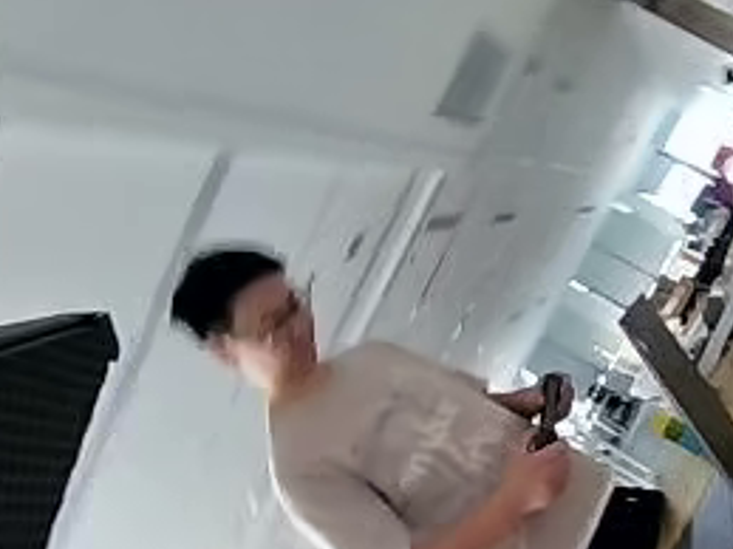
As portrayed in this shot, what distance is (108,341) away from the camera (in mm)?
103

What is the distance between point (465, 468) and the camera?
1307 mm

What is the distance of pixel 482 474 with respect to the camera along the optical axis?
4.272 ft

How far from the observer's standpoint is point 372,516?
1.266m

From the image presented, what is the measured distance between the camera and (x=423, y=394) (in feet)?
4.557

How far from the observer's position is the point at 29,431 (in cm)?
8.9

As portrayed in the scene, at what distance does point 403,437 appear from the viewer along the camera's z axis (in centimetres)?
133.6
